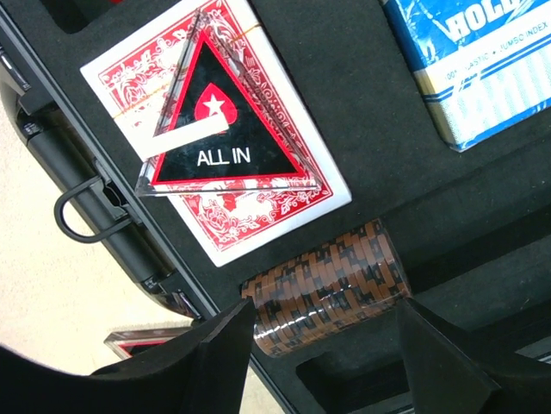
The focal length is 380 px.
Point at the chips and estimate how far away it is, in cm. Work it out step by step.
Location: (330, 280)
Edge pixels: (305, 254), (341, 330)
Apparent size = √((341 - 305)² + (330 - 254)²) = 84 px
True size ≈ 3.5 cm
Depth = focal length × true size / apparent size = 380 × 3.5 / 84 = 15.8 cm
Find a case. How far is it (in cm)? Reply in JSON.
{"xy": [510, 198], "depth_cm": 17.4}
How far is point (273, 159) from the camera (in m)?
0.136
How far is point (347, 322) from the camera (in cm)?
15.5
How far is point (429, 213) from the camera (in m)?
0.177
